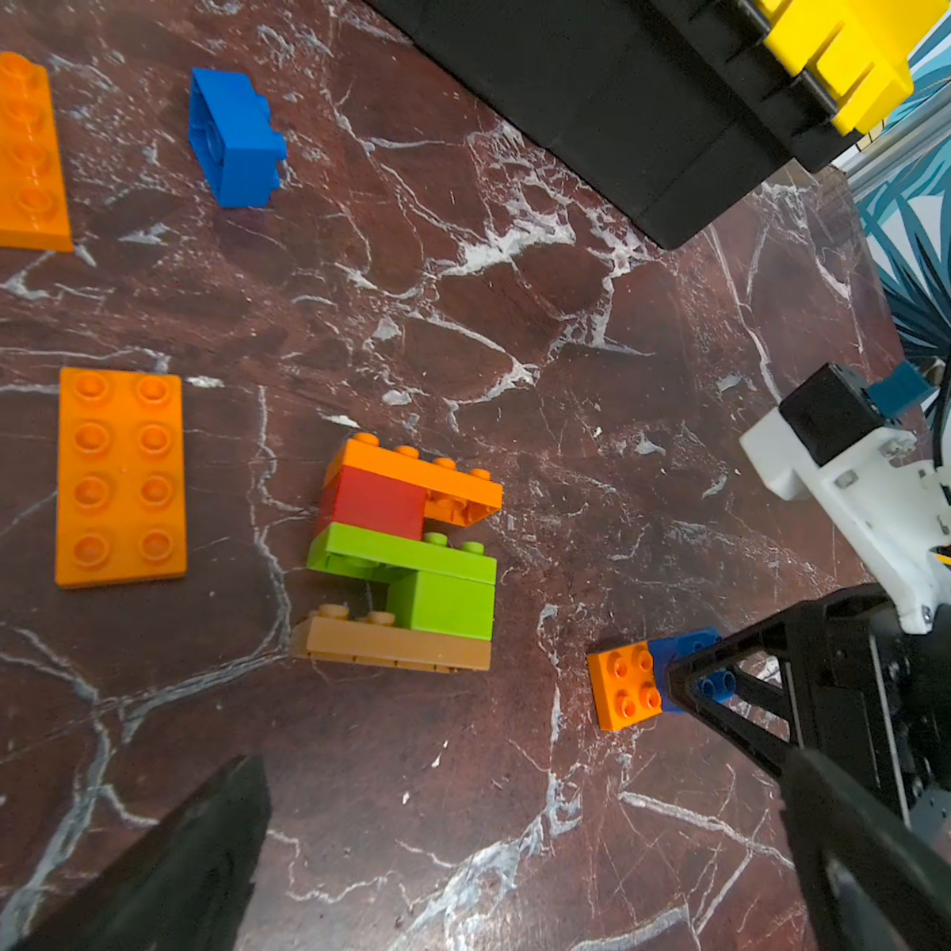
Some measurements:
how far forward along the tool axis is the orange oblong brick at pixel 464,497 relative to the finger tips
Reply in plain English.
Measured along the approach axis, the fingertips are short of the orange oblong brick at pixel 464,497 by 11.8 cm.

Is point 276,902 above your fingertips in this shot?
No.

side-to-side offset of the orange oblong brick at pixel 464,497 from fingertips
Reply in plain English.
The left-right offset of the orange oblong brick at pixel 464,497 with respect to the end effector is 2.2 cm to the left.

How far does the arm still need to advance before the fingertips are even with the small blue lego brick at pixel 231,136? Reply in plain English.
The small blue lego brick at pixel 231,136 lies ahead of the gripper tips, along the gripper axis, by 16.5 cm.

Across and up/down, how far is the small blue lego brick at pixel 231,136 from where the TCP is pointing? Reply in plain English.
Aligning the claw with the small blue lego brick at pixel 231,136 in the end effector's frame takes 10.7 cm to the left and 10.4 cm up.

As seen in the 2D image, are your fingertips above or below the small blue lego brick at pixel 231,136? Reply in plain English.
In the 2D image, the fingertips are below the small blue lego brick at pixel 231,136.

